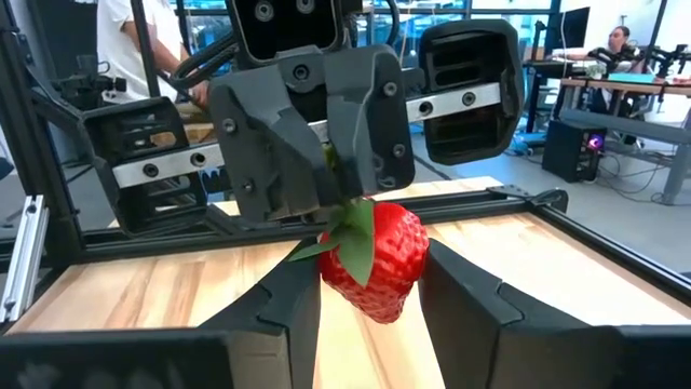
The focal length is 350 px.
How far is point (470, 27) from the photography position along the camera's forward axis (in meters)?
0.14

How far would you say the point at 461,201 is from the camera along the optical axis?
63.5 centimetres

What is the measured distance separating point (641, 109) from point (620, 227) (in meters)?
1.59

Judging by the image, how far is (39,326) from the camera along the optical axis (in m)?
0.37

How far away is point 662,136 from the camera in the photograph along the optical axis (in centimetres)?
269.6

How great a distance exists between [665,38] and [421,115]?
4670 millimetres

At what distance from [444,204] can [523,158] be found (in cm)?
363.1

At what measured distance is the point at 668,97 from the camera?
2.94 metres

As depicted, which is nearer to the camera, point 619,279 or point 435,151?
point 435,151

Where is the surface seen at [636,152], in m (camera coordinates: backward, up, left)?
(-3.025, 0.336, -2.553)

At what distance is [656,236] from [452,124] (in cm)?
283.8

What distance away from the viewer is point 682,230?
2275mm

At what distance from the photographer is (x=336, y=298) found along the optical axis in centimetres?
40.9

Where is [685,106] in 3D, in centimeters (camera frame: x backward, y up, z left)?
(-284.8, 69.4, -279.5)

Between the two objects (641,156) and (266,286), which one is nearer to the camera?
(266,286)

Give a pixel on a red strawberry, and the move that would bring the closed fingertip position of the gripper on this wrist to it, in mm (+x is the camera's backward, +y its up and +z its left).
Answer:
(371, 259), offset (24, 2, 4)

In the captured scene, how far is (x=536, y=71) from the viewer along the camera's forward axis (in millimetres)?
3661
